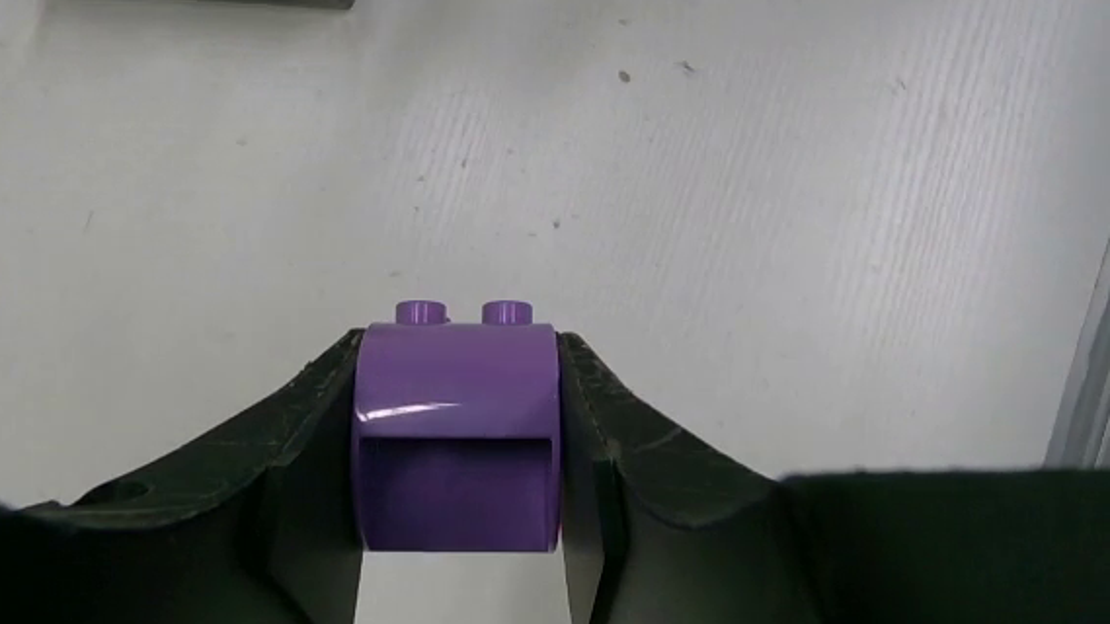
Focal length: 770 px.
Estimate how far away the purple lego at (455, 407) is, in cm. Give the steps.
Actual size: about 3.7 cm
Endpoints: (455, 324), (455, 550)
Size in pixels = 550 - 324 = 226 px
Depth = focal length * actual size / size in pixels = 770 * 3.7 / 226 = 12.6 cm
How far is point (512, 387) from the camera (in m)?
0.120
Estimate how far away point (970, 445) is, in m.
0.307
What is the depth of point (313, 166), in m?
0.343
